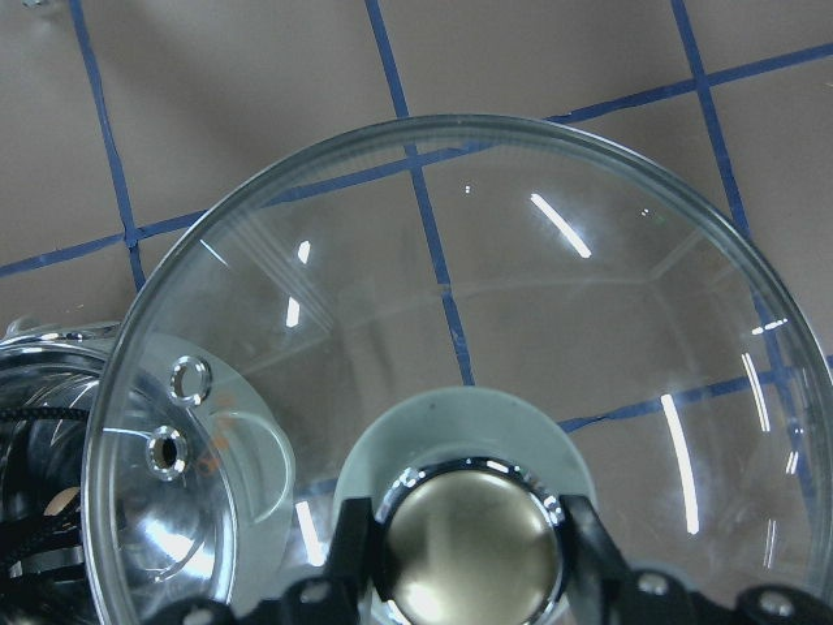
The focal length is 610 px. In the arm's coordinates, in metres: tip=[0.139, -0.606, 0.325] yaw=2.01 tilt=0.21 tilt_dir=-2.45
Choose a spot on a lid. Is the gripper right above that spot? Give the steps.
Lid: pixel (522, 288)
Going straight down, the gripper lands at: (463, 530)
Gap right in the image ≈ 0.053 m
Gap up in the image ≈ 0.102 m
Image right, in the arm's axes = (cos(yaw), sin(yaw)) = (cos(2.01), sin(2.01)) = (-0.425, 0.905)
Image up, in the arm's axes = (-sin(yaw), cos(yaw)) = (-0.905, -0.425)
Move = gap right · image right + gap up · image up = 0.053 · (-0.425, 0.905) + 0.102 · (-0.905, -0.425) = (-0.115, 0.005) m
New position = tip + move = (0.139, -0.606) + (-0.115, 0.005) = (0.024, -0.601) m
Distance to move = √((-0.115)² + 0.005²) = 0.115 m
Lined up (within 0.02 m)? 0.115 ≥ 0.02, so no
